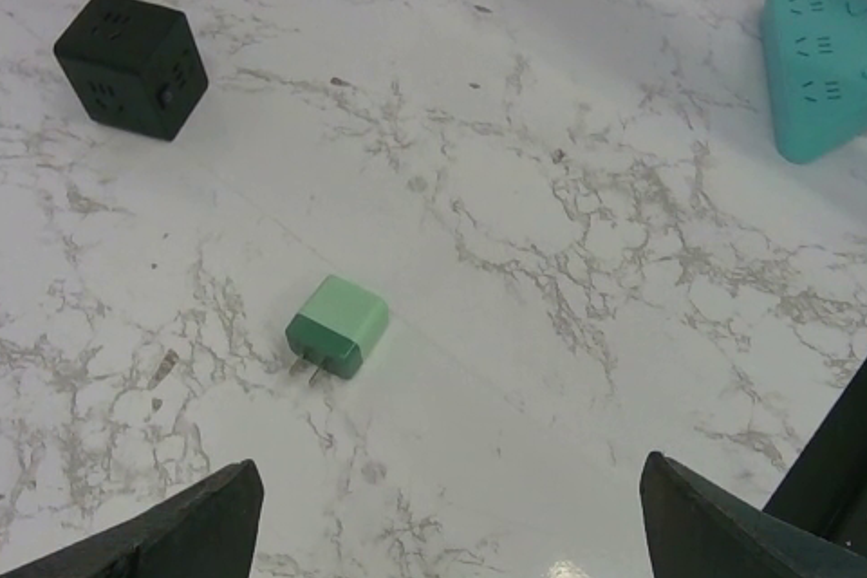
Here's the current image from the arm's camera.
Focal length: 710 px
1. Could you tell me the width of the small green adapter at pixel <335, 331>? [metres]
0.042 m.
2. how far is it the small green adapter at pixel <335, 331> to the black cube at pixel <127, 53>
[metres]
0.218 m.
